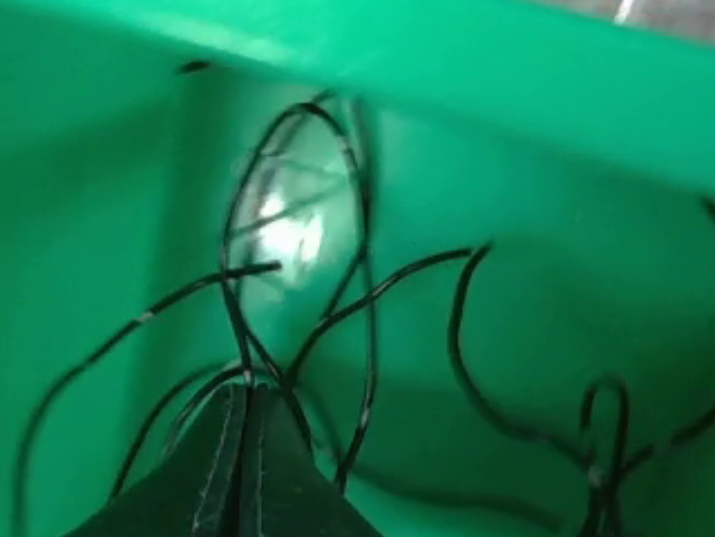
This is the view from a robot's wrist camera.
> How much lateral travel brings the tool tip in line with the green bin located at (445,32)? Roughly is fine.
right 18 mm
> Give the depth of the green bin located at (445,32) relative to the camera. Roughly is fine.
66 mm
